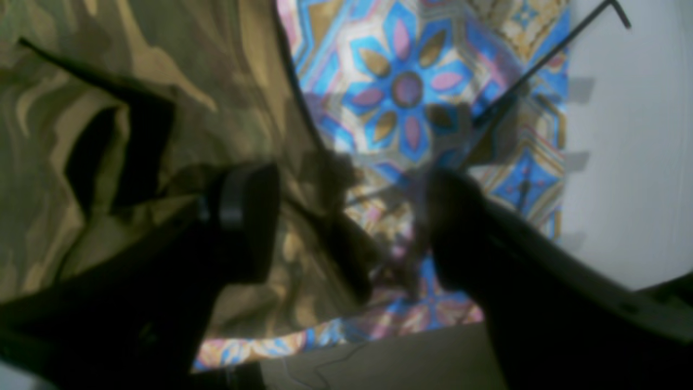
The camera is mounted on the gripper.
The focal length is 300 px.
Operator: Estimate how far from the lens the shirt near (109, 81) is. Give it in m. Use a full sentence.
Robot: The distance from the camera to the shirt near (109, 81) is 0.140 m.
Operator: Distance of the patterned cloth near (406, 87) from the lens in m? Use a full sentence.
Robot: The distance from the camera to the patterned cloth near (406, 87) comes out to 0.155 m.
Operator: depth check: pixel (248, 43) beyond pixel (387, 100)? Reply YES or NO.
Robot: NO
